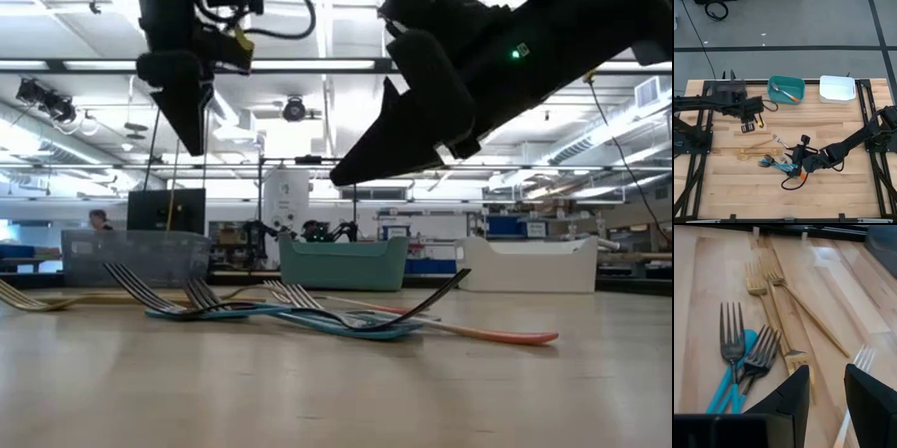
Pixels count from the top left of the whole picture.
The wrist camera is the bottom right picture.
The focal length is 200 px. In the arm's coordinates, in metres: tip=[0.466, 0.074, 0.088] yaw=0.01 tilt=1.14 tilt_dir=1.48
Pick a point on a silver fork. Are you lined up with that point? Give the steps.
Silver fork: pixel (862, 357)
Spot straight below the gripper: (800, 433)
Error right in the image ≈ 0.076 m
Error up in the image ≈ 0.096 m
Image right, in the arm's axes = (cos(yaw), sin(yaw)) = (cos(0.01), sin(0.01)) = (1.000, 0.010)
Image up, in the arm's axes = (-sin(yaw), cos(yaw)) = (-0.010, 1.000)
Move = error right × image right + error up × image up = 0.076 × (1.000, 0.010) + 0.096 × (-0.010, 1.000) = (0.075, 0.097) m
Target = tip + move = (0.466, 0.074) + (0.075, 0.097) = (0.541, 0.171) m
Distance to move = √(0.075² + 0.097²) = 0.123 m
Lined up (within 0.02 m)? 0.123 ≥ 0.02, so no
